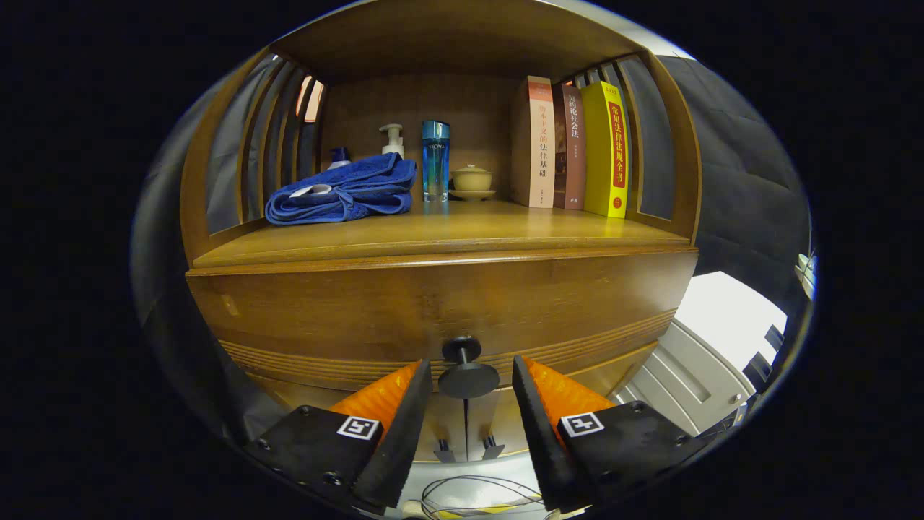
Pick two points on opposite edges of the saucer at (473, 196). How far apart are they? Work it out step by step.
Real size ≈ 6.8 cm
Edge pixels: (452, 195), (491, 195)
Size in the image = 491 − 452 = 39 px
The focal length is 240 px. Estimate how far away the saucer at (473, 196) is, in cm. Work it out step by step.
Distance from the camera = focal length × real size / size in the image = 240 × 6.8 / 39 = 41.8 cm
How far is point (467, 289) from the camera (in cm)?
13.7
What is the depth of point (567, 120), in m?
0.271
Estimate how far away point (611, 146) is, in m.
0.239
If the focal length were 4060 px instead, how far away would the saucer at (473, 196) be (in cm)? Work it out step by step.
Distance from the camera = focal length × real size / size in the image = 4060 × 6.8 / 39 = 707.9 cm
